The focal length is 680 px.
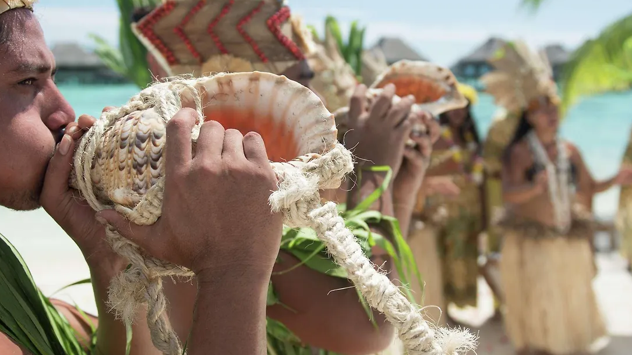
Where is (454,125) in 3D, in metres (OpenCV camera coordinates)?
(1.32, -0.50, 6.57)

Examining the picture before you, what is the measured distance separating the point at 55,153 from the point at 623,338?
6.17 metres

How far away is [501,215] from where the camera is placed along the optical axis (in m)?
5.81

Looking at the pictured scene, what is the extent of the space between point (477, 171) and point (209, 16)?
16.3 feet

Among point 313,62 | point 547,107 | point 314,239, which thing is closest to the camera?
point 314,239

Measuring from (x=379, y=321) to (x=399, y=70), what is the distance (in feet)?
3.42

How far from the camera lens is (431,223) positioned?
20.7 feet

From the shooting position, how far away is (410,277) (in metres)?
2.06

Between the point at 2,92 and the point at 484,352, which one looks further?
the point at 484,352

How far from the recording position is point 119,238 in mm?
1258

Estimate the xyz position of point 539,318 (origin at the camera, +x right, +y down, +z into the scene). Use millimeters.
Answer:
(1826, 1157, 5632)

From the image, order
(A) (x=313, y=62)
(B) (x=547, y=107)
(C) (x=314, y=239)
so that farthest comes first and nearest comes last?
1. (B) (x=547, y=107)
2. (A) (x=313, y=62)
3. (C) (x=314, y=239)

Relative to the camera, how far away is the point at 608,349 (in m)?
6.05

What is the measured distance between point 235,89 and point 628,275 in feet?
26.9

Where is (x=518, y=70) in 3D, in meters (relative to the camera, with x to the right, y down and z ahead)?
(1.64, -0.87, 5.58)

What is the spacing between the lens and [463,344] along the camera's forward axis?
1180 mm

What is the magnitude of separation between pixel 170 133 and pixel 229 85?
22cm

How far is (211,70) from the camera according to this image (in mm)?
2289

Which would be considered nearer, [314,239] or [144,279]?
[144,279]

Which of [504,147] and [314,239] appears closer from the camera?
[314,239]

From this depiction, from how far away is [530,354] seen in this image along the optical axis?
18.5 ft

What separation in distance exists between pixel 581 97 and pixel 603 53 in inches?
75.9

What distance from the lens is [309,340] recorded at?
179cm
